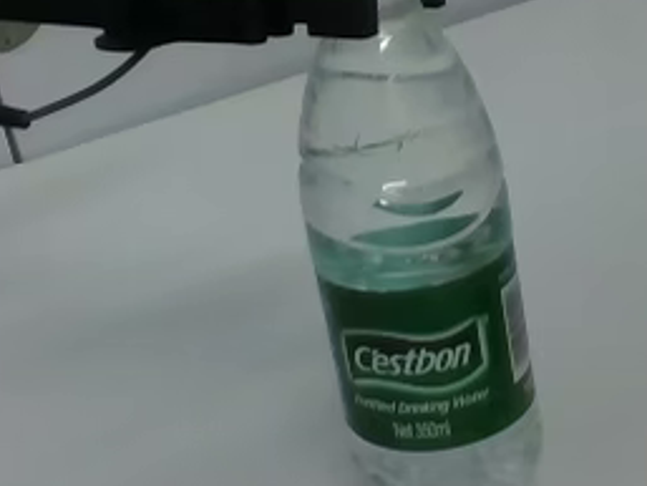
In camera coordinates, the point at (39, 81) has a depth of 87.6 centimetres.
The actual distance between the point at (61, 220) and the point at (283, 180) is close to 11.0 centimetres.
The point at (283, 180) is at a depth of 73.4 centimetres.
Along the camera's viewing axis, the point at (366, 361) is 43.1 centimetres out.
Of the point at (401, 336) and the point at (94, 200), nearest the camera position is the point at (401, 336).
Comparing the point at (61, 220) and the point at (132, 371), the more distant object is the point at (61, 220).
